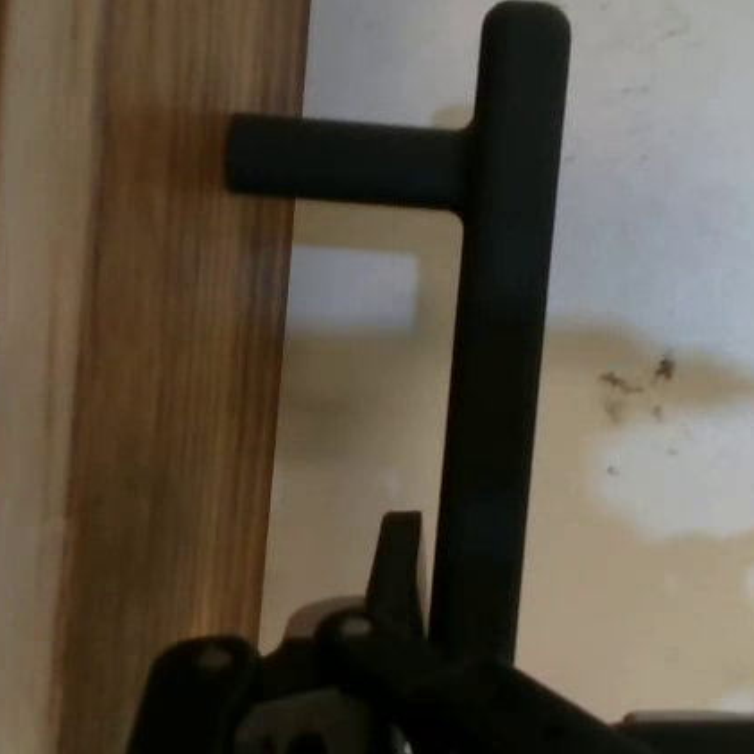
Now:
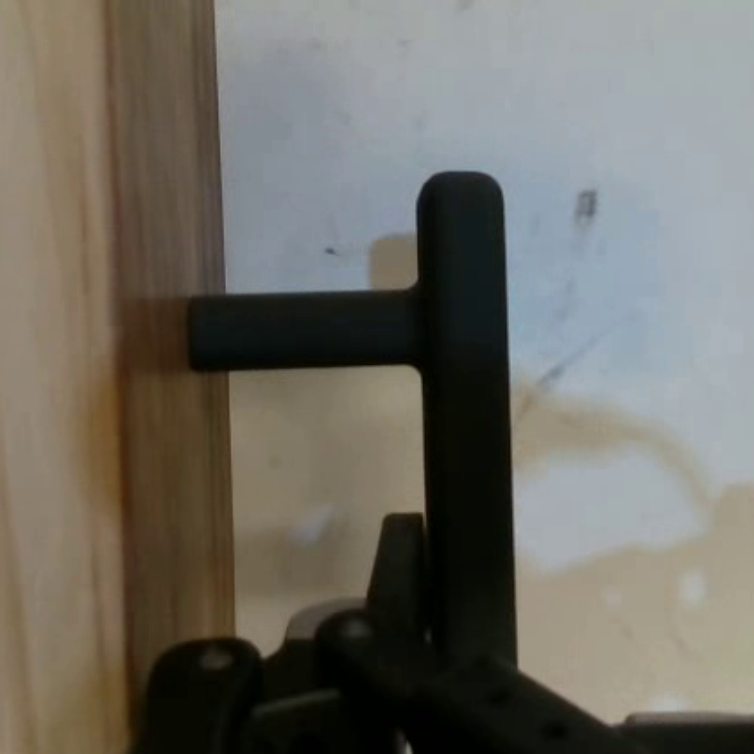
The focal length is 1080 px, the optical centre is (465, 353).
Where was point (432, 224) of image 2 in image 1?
moved
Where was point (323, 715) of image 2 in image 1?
moved
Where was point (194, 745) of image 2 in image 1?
on the gripper
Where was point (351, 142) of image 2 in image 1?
out of view
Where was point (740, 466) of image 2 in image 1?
out of view
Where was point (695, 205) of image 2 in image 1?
out of view
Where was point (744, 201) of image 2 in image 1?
out of view
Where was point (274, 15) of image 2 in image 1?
out of view
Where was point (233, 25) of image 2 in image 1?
out of view
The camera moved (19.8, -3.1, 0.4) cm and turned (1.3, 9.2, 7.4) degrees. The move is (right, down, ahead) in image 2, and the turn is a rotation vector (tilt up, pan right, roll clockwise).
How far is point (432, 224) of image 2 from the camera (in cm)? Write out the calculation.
In image 1: it moved, so can't triangulate
Estimated depth ≈ 17.1 cm
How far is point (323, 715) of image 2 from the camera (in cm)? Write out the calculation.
In image 1: it moved, so can't triangulate
Estimated depth ≈ 12.1 cm
